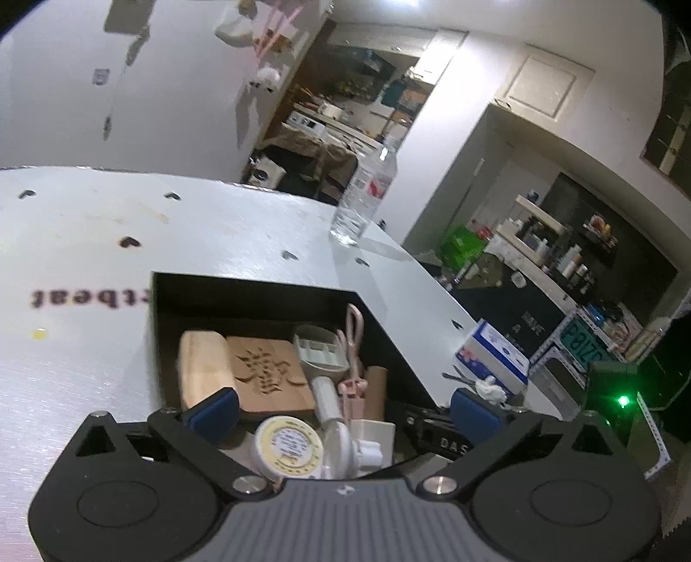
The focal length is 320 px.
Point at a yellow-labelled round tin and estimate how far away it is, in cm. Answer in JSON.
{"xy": [288, 445], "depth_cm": 20.7}
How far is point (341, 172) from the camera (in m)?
1.236
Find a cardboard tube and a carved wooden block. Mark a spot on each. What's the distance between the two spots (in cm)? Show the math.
Cardboard tube: at (376, 389), depth ≈ 25.2 cm
Carved wooden block: at (268, 372), depth ≈ 24.7 cm
Gap across the image ≈ 8.6 cm
Depth gap = 25.2 - 24.7 = 0.5 cm
Distance = √(gap across the image² + depth gap²) = √(8.6² + 0.5²) = 8.6 cm
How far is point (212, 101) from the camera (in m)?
0.848
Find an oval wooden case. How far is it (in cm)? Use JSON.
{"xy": [203, 372], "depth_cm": 21.1}
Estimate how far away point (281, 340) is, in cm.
28.1
